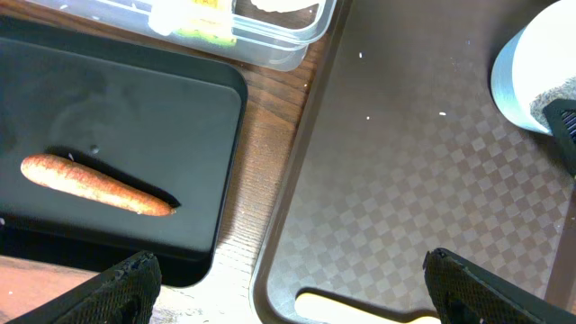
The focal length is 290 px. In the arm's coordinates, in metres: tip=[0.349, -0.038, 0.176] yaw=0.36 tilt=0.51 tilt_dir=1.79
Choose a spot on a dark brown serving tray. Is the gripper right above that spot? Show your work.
Dark brown serving tray: pixel (418, 175)
Going straight down, the gripper lands at: (273, 206)
Offset right in the picture ≈ 0.142 m
Offset up in the picture ≈ 0.031 m
Picture right, in the arm's axes = (cos(yaw), sin(yaw)) = (cos(0.36), sin(0.36)) = (0.936, 0.352)
Picture up, in the arm's axes = (-sin(yaw), cos(yaw)) = (-0.352, 0.936)
Move = offset right × picture right + offset up × picture up = 0.142 × (0.936, 0.352) + 0.031 × (-0.352, 0.936) = (0.122, 0.079) m
Goal = tip + move = (0.349, -0.038) + (0.122, 0.079) = (0.471, 0.041) m
Length of the move = √(0.122² + 0.079²) = 0.145 m
Lined up (within 0.02 m)? 0.145 ≥ 0.02, so no
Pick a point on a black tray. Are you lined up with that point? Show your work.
Black tray: pixel (147, 103)
Going straight down, the gripper lands at: (273, 206)
Offset right in the picture ≈ -0.121 m
Offset up in the picture ≈ 0.097 m
Picture right, in the arm's axes = (cos(yaw), sin(yaw)) = (cos(0.36), sin(0.36)) = (0.936, 0.352)
Picture up, in the arm's axes = (-sin(yaw), cos(yaw)) = (-0.352, 0.936)
Move = offset right × picture right + offset up × picture up = -0.121 × (0.936, 0.352) + 0.097 × (-0.352, 0.936) = (-0.147, 0.048) m
Goal = tip + move = (0.349, -0.038) + (-0.147, 0.048) = (0.202, 0.010) m
Length of the move = √((-0.147)² + 0.048²) = 0.155 m
Lined up (within 0.02 m)? 0.155 ≥ 0.02, so no
